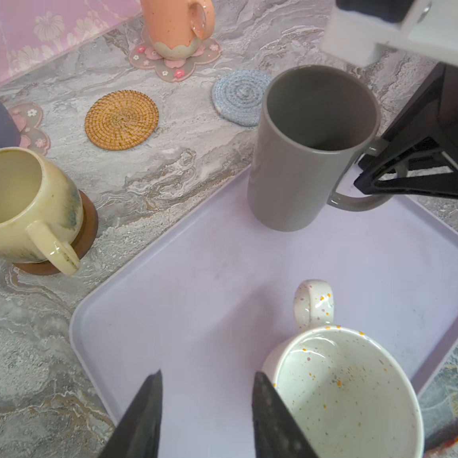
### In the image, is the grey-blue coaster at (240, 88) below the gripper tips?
No

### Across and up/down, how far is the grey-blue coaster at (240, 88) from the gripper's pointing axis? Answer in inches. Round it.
Right: 2 in and up: 4 in

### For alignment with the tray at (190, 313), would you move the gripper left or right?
Left

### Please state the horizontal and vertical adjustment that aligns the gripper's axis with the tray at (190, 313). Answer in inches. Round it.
Left: 1 in and down: 4 in

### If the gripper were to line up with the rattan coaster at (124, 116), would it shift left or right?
Left

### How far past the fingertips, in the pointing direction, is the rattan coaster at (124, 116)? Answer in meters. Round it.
0.36 m

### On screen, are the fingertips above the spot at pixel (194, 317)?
No

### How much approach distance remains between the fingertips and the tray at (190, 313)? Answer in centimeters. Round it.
15 cm

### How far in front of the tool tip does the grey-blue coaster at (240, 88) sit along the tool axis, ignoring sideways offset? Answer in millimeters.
393 mm

